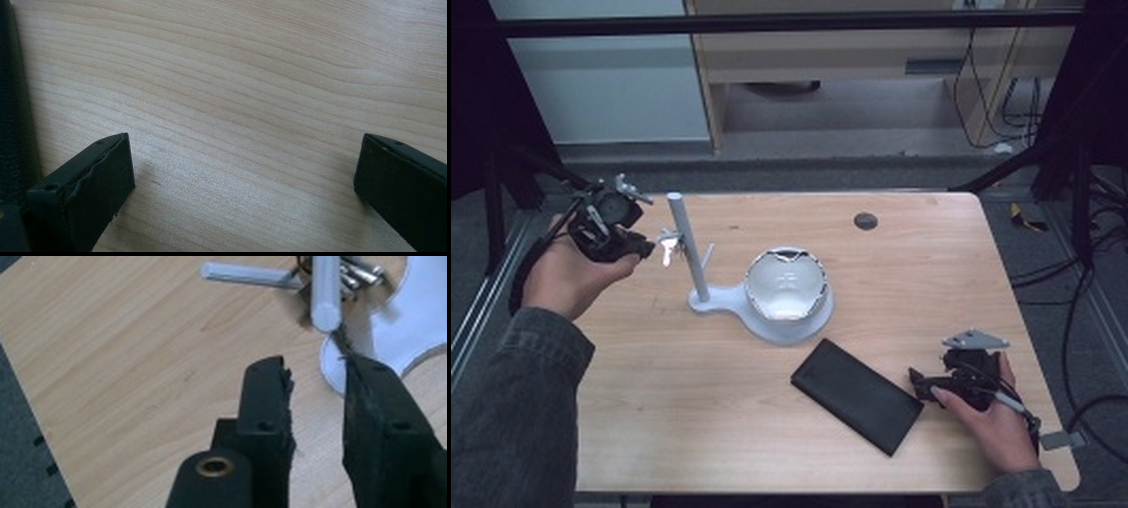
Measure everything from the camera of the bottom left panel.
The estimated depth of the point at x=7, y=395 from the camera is 122.9 centimetres.
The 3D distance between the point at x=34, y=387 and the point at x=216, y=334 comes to 17.1 centimetres.
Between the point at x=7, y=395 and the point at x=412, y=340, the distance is 115.5 centimetres.
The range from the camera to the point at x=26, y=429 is 118.4 centimetres.
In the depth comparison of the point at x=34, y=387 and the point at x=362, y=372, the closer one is the point at x=362, y=372.
